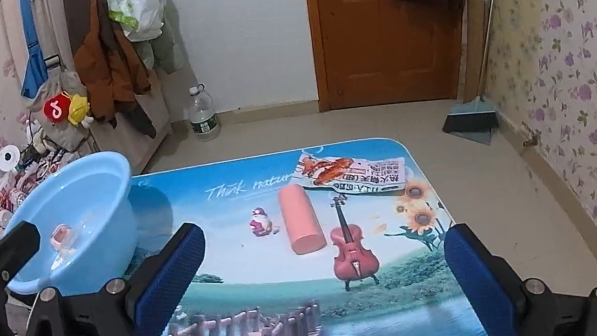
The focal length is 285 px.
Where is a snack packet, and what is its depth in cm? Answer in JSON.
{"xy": [351, 173], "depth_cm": 39.2}
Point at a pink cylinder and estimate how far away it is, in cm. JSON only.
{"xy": [300, 220], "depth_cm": 29.8}
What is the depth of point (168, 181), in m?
0.427
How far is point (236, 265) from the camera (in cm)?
28.2
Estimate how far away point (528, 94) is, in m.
1.092
